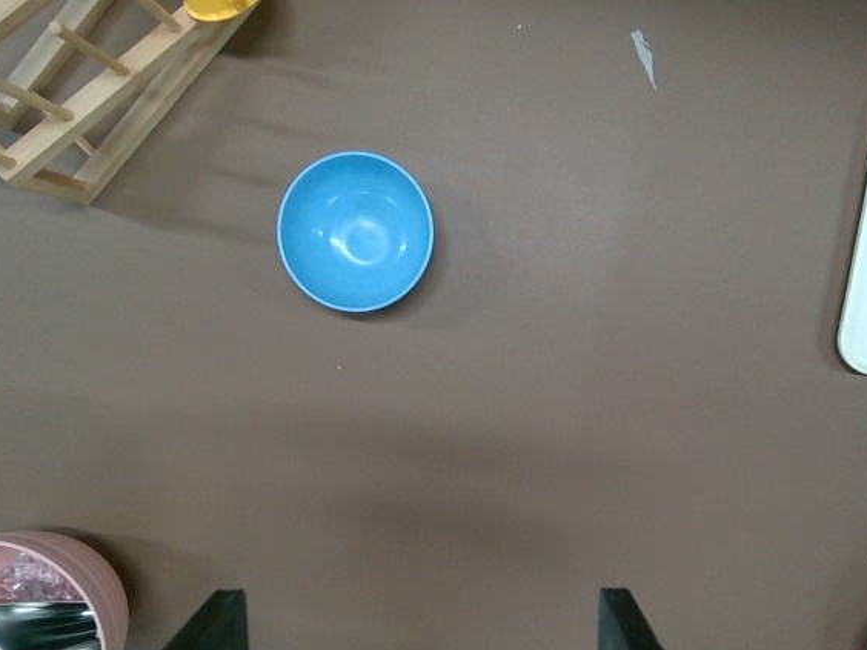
If the gripper moves 10 in in the direction it points, is it still short of the blue bowl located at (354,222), or not?
yep
How much up or down, in end-effector terms, separates the jaws' aim from the blue bowl, in inches? Roughly is fine.
up by 7 in
The blue bowl is on the left or the right of the end effector?
left
